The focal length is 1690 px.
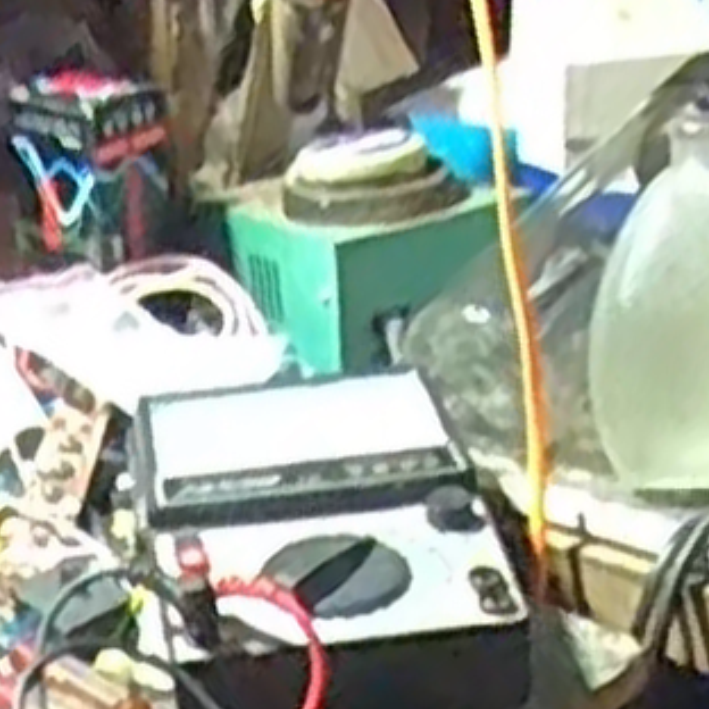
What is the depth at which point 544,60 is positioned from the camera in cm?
89.7

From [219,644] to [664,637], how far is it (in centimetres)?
17.5

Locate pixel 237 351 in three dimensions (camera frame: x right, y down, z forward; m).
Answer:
(-0.049, -0.001, 0.704)

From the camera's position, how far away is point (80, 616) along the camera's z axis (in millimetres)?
558

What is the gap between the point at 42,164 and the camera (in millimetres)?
731

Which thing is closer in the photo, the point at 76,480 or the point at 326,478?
the point at 326,478

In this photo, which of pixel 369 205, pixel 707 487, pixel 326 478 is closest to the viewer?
pixel 326 478

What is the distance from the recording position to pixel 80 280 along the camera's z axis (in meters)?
0.725

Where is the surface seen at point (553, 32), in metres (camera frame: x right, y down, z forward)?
(0.101, -0.165, 0.892)

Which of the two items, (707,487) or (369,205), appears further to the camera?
(369,205)

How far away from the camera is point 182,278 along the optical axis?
0.744 m

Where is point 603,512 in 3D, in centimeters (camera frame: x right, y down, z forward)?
(8.7, 5.6, 60.3)

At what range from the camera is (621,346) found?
0.610 metres

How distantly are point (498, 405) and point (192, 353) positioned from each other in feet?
0.435

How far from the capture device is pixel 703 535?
0.573 m

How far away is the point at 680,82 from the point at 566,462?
0.195 meters

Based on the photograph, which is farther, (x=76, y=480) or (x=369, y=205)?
(x=369, y=205)

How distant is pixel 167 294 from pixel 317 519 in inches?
8.95

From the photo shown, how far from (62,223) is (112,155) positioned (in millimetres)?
38

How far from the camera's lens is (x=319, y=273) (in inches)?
28.02

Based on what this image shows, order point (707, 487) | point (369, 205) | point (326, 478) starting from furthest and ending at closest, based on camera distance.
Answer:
point (369, 205), point (707, 487), point (326, 478)

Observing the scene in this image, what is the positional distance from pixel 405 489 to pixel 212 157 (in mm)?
338

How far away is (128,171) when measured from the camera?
731mm
